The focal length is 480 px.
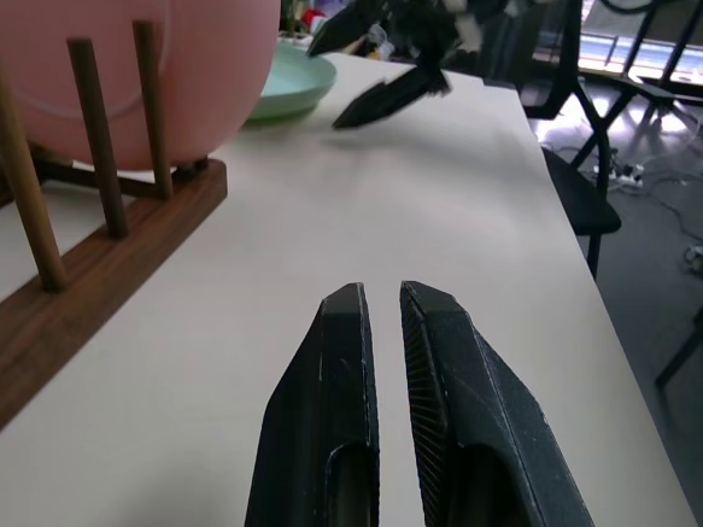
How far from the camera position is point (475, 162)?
0.36m

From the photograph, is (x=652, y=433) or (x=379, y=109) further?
(x=379, y=109)

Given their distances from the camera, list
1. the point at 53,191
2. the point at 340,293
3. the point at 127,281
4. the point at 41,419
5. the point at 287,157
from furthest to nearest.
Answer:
the point at 287,157 > the point at 53,191 > the point at 127,281 > the point at 41,419 > the point at 340,293

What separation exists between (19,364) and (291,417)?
12.8cm

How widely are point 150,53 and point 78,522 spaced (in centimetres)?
17.5

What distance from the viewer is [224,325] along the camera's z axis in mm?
194

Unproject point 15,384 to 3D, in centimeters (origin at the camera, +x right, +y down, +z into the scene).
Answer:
(-10.7, 3.8, 14.7)

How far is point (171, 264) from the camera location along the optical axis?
22.1 centimetres

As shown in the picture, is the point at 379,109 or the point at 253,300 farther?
the point at 379,109

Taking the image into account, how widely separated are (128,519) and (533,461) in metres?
0.12

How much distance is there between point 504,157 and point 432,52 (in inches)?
3.91

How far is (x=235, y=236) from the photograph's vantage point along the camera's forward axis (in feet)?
0.81

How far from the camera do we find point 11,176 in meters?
0.15

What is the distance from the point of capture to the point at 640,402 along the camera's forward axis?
19.1cm

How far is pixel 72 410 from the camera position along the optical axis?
0.15m

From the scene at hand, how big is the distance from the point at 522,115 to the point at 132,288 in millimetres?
426

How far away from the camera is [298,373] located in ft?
0.24

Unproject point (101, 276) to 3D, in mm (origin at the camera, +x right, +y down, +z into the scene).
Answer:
(-99, 5, 186)

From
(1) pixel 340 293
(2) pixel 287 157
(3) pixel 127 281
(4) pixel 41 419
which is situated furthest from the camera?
(2) pixel 287 157

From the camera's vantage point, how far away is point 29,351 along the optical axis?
15.1cm

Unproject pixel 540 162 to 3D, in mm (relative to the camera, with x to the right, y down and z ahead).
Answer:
(151, -81, 380)

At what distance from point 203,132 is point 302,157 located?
4.25 inches

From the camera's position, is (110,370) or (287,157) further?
(287,157)
